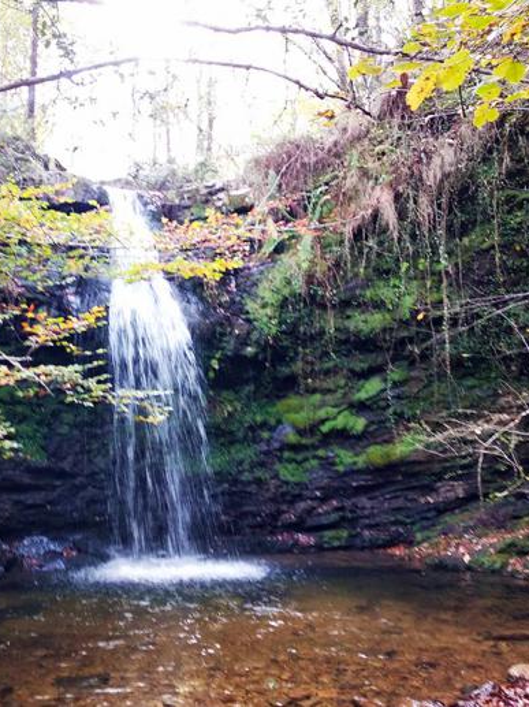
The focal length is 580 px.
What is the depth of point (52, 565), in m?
7.428
